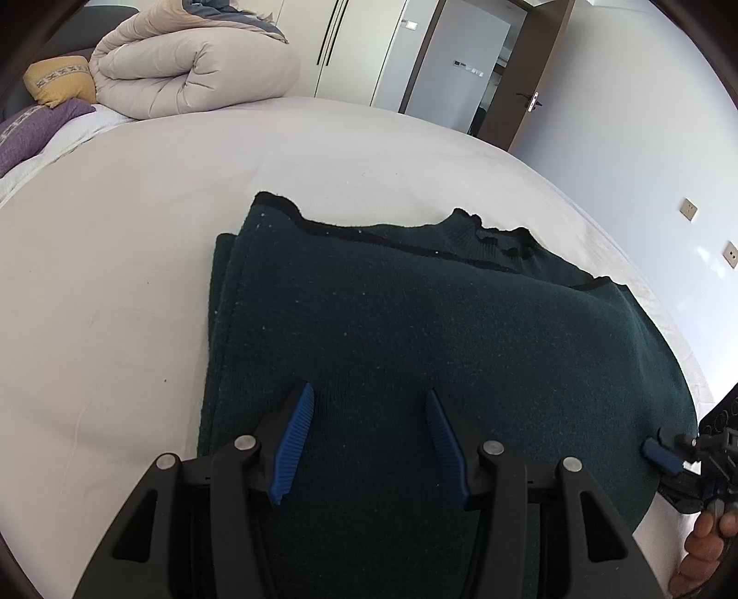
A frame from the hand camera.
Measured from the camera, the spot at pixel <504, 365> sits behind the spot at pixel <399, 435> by 0.028 m.
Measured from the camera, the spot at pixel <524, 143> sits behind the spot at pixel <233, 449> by 1.375 m.
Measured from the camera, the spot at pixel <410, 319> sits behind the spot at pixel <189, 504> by 0.083 m.
